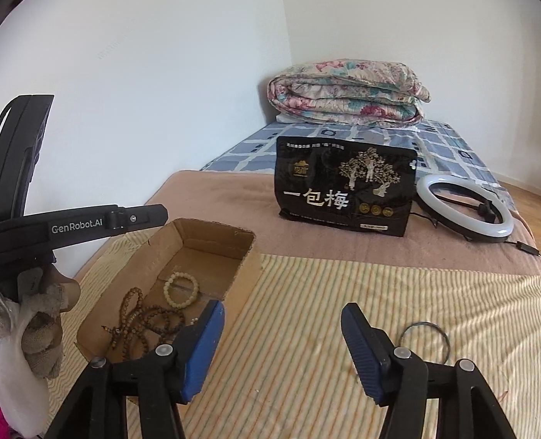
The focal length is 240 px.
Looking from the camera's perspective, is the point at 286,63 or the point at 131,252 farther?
the point at 286,63

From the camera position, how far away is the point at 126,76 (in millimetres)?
442

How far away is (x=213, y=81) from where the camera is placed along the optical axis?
0.747m

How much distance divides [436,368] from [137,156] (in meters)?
0.675

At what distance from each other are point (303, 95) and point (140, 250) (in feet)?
3.183

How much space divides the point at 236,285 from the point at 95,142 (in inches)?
18.74

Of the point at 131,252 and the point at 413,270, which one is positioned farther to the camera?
the point at 131,252

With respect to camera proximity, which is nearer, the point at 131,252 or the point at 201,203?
the point at 131,252

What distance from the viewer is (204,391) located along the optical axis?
8.05 inches

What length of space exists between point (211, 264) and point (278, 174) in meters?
0.188

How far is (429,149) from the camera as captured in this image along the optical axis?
0.706 m

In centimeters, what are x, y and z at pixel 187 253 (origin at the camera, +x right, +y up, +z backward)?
(-14.2, -5.6, -38.7)

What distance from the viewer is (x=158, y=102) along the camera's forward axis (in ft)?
1.847

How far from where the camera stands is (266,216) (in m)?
0.458

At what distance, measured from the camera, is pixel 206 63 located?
2.262ft

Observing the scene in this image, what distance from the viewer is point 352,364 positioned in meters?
0.209

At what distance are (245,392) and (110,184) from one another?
534 millimetres

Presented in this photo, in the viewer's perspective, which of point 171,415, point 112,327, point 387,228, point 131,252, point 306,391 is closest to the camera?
point 171,415

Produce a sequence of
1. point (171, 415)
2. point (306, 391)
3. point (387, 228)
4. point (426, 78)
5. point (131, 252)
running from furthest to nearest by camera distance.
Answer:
point (426, 78) → point (131, 252) → point (387, 228) → point (306, 391) → point (171, 415)

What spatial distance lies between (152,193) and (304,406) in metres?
0.627

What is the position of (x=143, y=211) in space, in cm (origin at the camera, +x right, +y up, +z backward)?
(-9.7, 0.8, -16.4)

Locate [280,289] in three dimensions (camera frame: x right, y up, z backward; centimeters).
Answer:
(1.3, -9.4, -31.1)

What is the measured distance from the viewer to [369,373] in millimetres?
66
